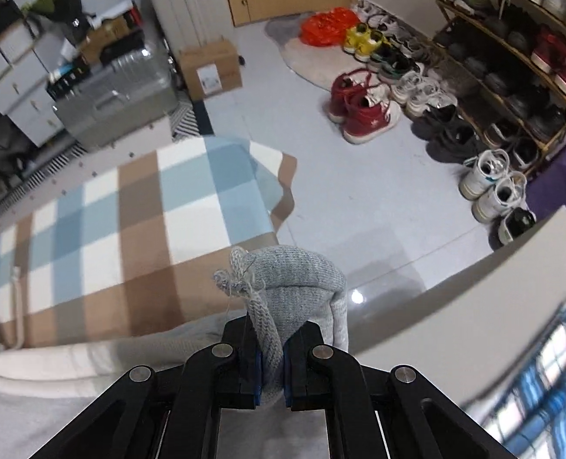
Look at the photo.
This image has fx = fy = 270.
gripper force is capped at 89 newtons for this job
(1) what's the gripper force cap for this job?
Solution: the gripper force is capped at 89 newtons.
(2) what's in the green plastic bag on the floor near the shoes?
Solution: the plastic bag is red-orange, not green
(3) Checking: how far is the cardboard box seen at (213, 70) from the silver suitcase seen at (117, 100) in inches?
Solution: Approx. 14.4 inches
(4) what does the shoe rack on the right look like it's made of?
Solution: wood, by the look of it
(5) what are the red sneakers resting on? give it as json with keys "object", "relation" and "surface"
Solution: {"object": "red sneakers", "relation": "on", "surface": "floor"}
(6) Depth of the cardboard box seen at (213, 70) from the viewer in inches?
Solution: Approx. 32.7 inches
